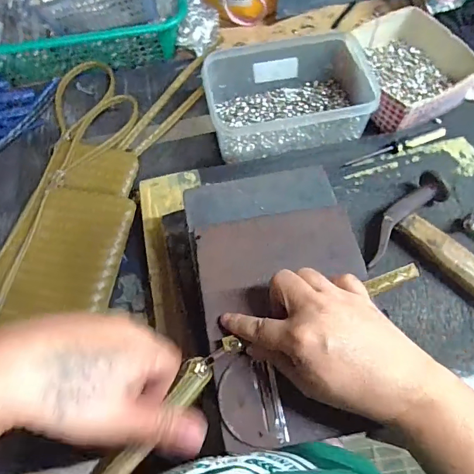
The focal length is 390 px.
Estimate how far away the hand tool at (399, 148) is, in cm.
47.1
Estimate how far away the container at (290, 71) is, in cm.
50.1
